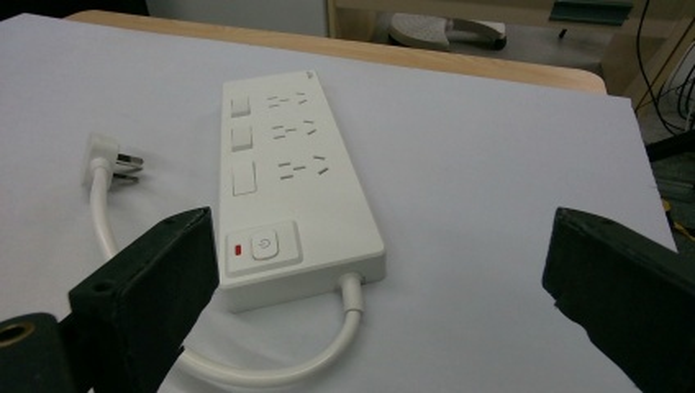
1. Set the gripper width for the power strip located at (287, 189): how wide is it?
3.4 inches
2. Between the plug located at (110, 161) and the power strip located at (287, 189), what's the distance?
4.9 inches
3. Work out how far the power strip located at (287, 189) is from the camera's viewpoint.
8.5 inches
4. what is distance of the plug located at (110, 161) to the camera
9.3 inches
